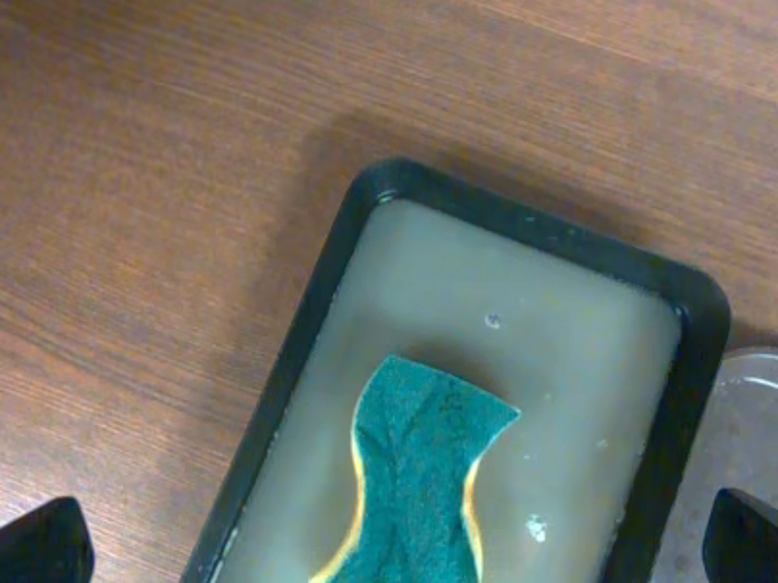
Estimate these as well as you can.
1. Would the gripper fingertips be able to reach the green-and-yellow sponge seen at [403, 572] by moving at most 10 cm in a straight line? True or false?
false
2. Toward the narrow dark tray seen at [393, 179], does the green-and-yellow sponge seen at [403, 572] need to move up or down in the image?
up
